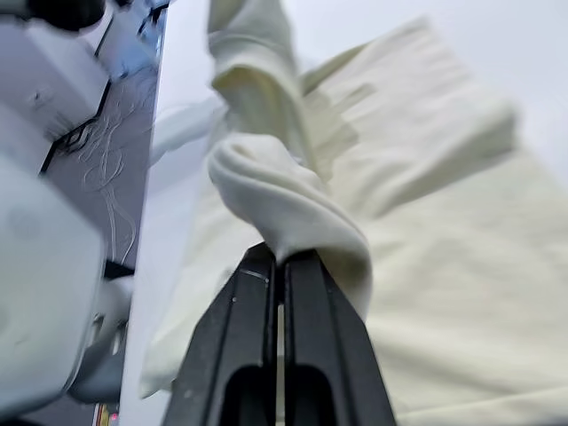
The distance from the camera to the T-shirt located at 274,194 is 0.079 m.
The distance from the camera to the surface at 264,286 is 0.068 m.
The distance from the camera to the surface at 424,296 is 0.147 m.
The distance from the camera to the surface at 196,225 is 0.244 m.
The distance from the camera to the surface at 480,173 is 0.169 m.
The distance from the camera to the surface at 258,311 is 0.063 m.
